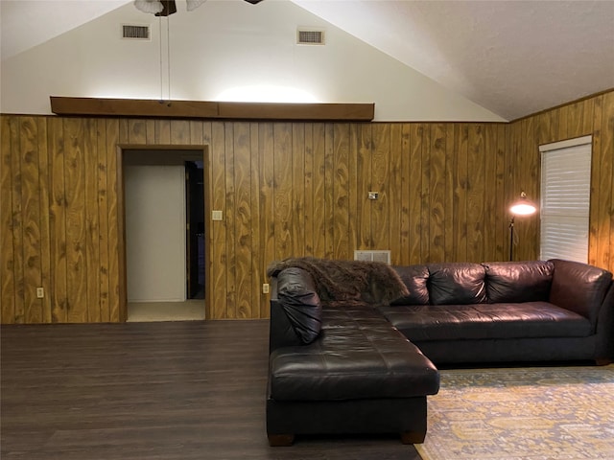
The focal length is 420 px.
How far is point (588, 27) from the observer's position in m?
3.20

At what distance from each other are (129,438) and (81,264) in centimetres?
315

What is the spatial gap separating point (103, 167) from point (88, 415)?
3145 millimetres

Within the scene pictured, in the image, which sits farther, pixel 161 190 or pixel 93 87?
pixel 161 190

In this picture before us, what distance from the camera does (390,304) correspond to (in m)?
4.06

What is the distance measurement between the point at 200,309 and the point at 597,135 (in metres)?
4.99

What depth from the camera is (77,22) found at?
4.81 meters

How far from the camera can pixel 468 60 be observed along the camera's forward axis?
173 inches

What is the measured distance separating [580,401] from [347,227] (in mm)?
3022

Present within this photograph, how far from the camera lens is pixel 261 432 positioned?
8.49ft

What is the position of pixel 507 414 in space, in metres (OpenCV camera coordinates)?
(1.32, 1.22, 2.77)

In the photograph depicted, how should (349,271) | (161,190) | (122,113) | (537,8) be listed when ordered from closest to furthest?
1. (537,8)
2. (349,271)
3. (122,113)
4. (161,190)

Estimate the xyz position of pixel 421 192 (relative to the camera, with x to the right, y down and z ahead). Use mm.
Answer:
(1468, -485, 5363)

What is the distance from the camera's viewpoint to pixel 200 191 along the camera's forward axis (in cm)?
802

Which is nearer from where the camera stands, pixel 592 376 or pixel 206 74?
pixel 592 376

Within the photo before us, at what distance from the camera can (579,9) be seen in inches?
120

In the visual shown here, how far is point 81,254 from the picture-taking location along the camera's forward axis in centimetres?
506

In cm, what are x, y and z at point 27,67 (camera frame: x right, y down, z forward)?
(-327, -190, 490)

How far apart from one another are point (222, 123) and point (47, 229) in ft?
8.02

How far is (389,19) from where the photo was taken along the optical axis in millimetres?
4312

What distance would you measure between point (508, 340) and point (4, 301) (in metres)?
5.53

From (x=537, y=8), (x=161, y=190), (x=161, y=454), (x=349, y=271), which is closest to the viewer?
(x=161, y=454)

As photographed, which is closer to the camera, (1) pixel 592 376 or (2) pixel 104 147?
(1) pixel 592 376
